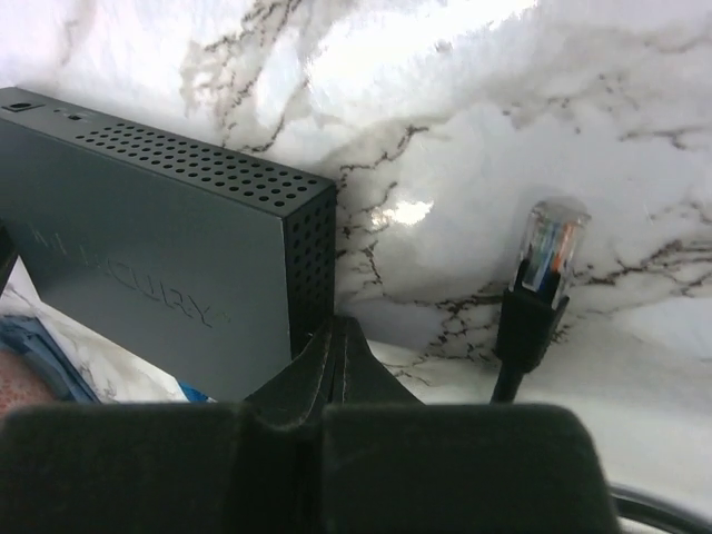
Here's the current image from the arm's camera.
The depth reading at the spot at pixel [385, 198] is 11.8 centimetres.
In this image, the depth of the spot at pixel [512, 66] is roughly 8.7 centimetres.
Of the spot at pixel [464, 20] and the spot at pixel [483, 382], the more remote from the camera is the spot at pixel [483, 382].
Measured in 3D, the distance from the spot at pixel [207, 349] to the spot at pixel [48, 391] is 27.8 centimetres.
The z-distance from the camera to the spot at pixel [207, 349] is 15.4 centimetres.
